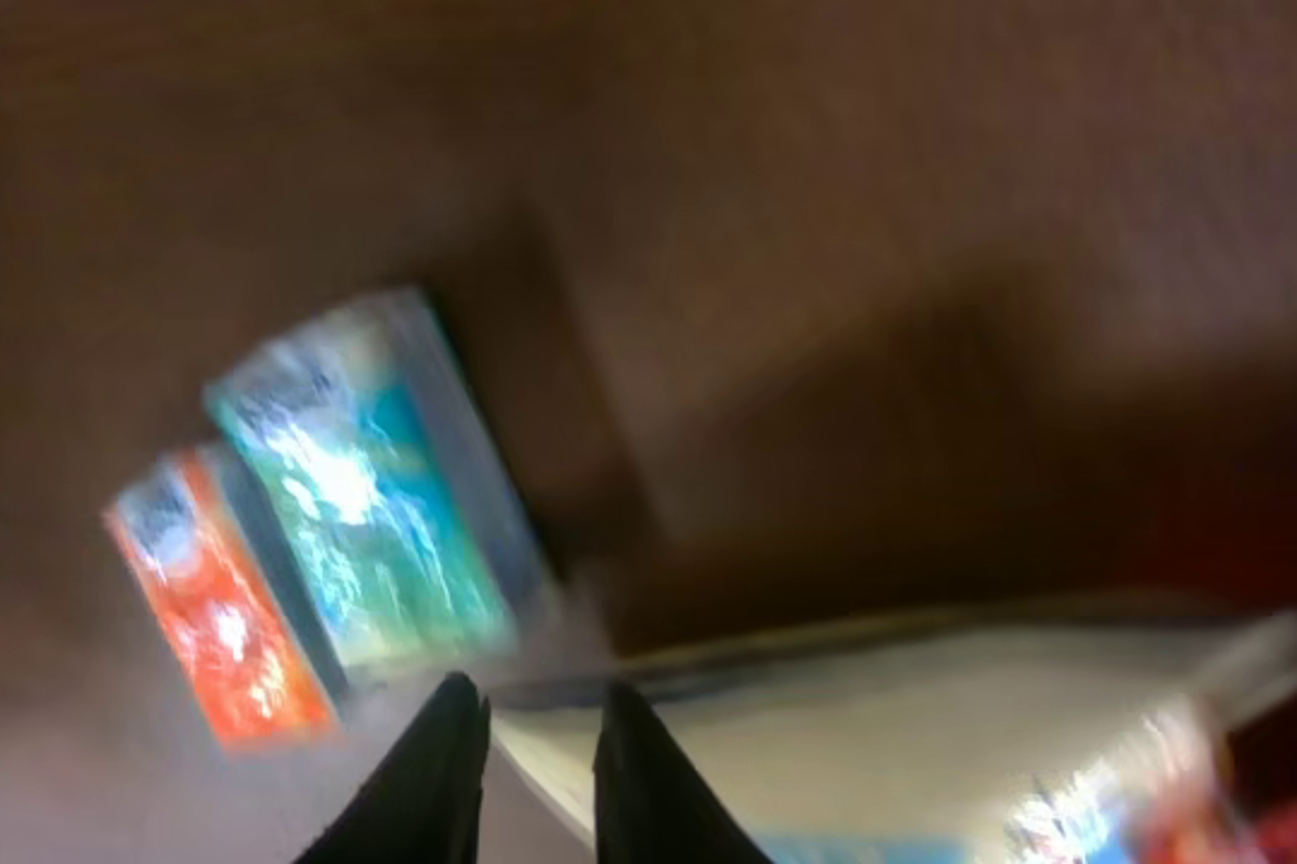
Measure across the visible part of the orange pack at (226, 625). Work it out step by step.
Actual span ≈ 7.5 cm
Opposite edges: (150, 476), (281, 733)
Span in the image = √((281 − 150)² + (733 − 476)²) = 288 px
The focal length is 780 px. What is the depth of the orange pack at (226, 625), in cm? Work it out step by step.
Distance from the camera = focal length × actual span / span in the image = 780 × 7.5 / 288 = 20.3 cm
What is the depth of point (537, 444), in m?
0.173
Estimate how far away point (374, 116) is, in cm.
17.2
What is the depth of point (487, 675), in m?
0.196
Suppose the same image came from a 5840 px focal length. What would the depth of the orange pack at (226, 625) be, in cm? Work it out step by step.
Distance from the camera = focal length × actual span / span in the image = 5840 × 7.5 / 288 = 152.1 cm
